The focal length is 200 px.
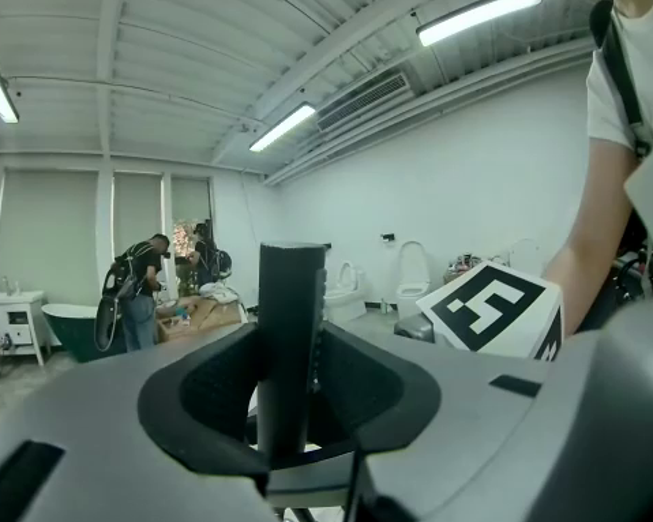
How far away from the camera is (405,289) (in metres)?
2.926

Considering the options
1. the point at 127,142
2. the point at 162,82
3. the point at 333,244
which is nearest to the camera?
the point at 162,82

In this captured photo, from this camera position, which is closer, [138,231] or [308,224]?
[138,231]

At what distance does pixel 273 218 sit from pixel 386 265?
2.681m

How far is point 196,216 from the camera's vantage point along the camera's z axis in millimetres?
3239

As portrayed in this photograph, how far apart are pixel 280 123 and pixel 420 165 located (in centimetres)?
216.1

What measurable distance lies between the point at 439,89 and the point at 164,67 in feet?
10.771

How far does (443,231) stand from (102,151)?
17.118ft

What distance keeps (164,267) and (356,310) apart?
3.289 m

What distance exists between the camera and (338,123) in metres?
2.625

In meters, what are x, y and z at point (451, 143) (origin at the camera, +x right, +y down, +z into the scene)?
(1.873, -1.572, 2.512)

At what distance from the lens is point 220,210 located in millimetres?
3556

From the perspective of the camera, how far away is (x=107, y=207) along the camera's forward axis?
6.528ft

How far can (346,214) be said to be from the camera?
3.792 m

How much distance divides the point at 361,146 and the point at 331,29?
208.4cm

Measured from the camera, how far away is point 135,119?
159.6cm

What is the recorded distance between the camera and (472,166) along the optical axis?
2.441m

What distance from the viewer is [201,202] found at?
3.296 m

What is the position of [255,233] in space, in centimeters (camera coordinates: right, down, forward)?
(-150.4, -55.9, 420.4)

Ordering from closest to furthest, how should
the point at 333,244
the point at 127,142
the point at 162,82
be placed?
the point at 162,82, the point at 127,142, the point at 333,244

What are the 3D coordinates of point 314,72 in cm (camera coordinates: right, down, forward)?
(-5.0, -194.1, 161.4)

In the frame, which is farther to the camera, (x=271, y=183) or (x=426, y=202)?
(x=271, y=183)

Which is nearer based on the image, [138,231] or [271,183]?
[138,231]
